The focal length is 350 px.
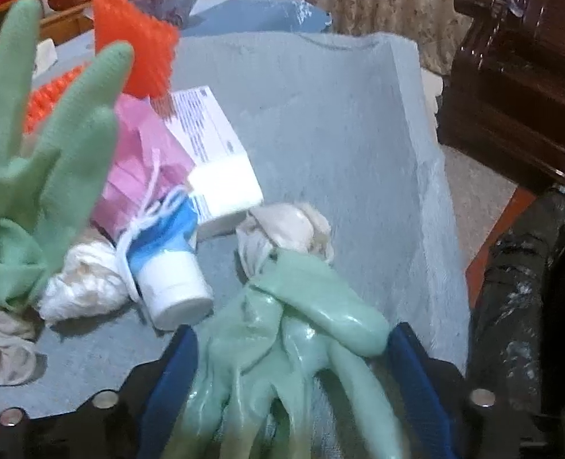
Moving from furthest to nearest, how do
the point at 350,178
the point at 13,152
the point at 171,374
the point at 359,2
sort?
the point at 359,2 → the point at 350,178 → the point at 13,152 → the point at 171,374

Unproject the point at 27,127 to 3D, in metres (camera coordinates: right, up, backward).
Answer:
(-0.148, 0.059, -0.159)

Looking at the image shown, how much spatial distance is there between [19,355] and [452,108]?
52.18 inches

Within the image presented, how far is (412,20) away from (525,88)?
1.205 m

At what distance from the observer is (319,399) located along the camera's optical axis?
0.381 feet

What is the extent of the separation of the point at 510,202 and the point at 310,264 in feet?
3.662

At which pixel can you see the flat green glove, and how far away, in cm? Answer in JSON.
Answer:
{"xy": [288, 362], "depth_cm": 11.2}

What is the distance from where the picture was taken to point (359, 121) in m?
0.259

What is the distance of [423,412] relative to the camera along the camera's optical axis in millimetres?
75

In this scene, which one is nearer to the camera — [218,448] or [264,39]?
[218,448]

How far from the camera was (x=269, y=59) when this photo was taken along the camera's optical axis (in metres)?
0.370

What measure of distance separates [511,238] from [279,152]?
15.9cm

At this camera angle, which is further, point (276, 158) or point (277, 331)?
point (276, 158)

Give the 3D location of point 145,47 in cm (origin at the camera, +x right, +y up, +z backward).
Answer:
(-7.9, 10.5, -17.3)

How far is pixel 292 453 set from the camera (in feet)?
0.302

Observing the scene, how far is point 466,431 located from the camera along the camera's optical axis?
0.061m

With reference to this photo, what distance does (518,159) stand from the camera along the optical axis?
1021mm

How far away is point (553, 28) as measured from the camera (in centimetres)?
101.9
